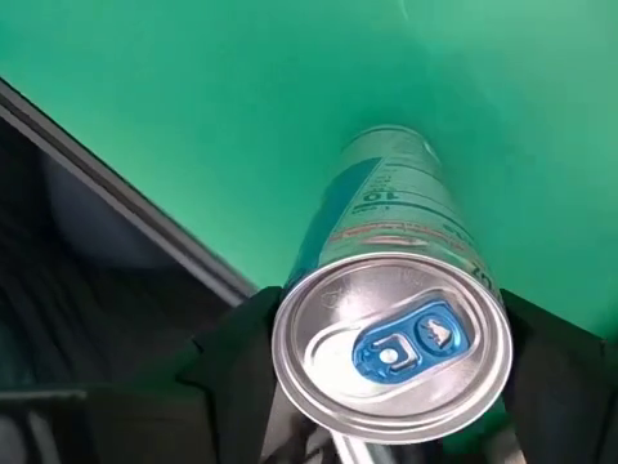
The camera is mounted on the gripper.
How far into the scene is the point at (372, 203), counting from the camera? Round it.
0.10 metres
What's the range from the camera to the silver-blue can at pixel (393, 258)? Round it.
0.08 metres
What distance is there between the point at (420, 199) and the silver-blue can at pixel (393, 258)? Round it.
0.03 metres
